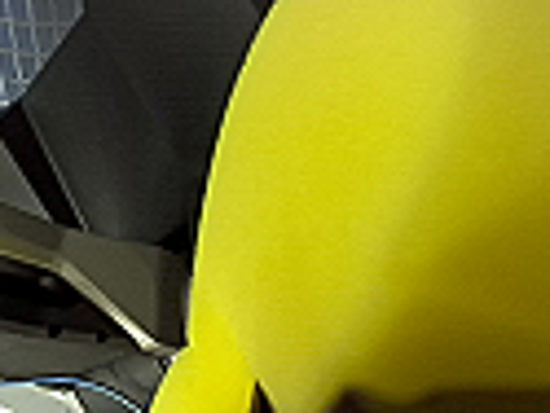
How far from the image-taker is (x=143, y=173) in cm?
37.6

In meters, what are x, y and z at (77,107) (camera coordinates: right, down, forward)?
(-0.216, -0.109, 0.399)

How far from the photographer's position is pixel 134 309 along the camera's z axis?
256 mm

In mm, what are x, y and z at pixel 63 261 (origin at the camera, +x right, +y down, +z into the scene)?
(-140, 36, 240)

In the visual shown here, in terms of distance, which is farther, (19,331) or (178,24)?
(178,24)

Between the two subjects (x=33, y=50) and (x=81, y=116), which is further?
(x=33, y=50)

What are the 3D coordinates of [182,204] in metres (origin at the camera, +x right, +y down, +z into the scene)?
(-0.090, -0.002, 0.366)

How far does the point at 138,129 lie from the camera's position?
36.8 cm

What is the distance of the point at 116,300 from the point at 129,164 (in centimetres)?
17.4

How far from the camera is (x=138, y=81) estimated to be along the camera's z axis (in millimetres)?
332

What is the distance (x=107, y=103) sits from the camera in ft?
1.240

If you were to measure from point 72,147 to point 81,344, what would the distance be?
0.256 m

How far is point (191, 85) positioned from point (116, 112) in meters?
0.114

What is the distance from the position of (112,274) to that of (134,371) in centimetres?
8.5

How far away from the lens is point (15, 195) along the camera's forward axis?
1.387 ft

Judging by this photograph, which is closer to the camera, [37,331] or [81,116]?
[37,331]

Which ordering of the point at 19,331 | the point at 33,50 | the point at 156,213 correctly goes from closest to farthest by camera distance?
the point at 19,331 → the point at 156,213 → the point at 33,50

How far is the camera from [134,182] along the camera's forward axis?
382 millimetres

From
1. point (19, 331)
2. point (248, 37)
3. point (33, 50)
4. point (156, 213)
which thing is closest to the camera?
point (19, 331)

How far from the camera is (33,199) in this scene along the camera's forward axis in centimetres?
41.3

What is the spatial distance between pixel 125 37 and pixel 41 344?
9.98 inches

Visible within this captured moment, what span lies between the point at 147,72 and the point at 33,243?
0.572ft

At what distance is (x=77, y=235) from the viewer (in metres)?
0.256
